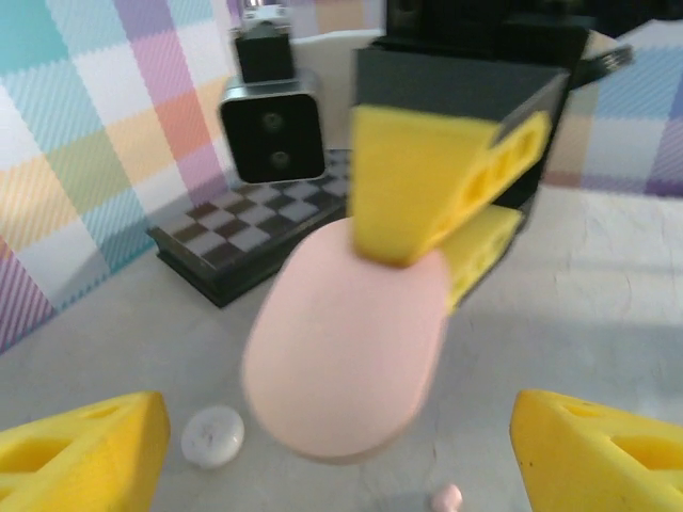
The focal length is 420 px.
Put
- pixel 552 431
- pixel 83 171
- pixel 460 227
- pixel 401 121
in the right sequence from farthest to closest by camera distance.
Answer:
pixel 83 171, pixel 460 227, pixel 401 121, pixel 552 431

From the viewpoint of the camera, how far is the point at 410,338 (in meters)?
0.087

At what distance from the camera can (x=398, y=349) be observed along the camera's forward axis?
0.086 metres

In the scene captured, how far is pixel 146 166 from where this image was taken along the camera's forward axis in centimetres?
62.8

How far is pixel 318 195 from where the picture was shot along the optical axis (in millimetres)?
586

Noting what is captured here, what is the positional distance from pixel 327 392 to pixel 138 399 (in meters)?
0.037

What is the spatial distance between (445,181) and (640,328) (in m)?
0.390

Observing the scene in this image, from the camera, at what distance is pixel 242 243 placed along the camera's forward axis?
50.8cm

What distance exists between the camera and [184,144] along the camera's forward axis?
68.1 centimetres

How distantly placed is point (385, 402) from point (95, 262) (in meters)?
0.607

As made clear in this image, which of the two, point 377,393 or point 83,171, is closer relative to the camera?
point 377,393

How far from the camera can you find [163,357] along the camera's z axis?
429 mm

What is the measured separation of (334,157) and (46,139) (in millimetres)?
395

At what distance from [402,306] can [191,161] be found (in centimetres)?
68.3

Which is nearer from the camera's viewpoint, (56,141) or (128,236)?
(56,141)

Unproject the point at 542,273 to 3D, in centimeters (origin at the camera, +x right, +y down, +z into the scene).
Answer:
(22.5, 1.8, 45.3)

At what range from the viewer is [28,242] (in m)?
0.503

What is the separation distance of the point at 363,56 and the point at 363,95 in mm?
23

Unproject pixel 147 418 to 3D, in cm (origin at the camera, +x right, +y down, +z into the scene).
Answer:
(-3.7, 3.2, 8.2)

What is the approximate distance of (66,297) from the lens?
552 millimetres

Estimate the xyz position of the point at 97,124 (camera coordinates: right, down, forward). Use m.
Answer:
(-0.316, -0.177, 0.552)

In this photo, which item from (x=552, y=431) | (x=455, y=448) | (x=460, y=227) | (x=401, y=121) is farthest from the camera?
(x=455, y=448)

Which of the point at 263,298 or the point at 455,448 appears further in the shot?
the point at 263,298
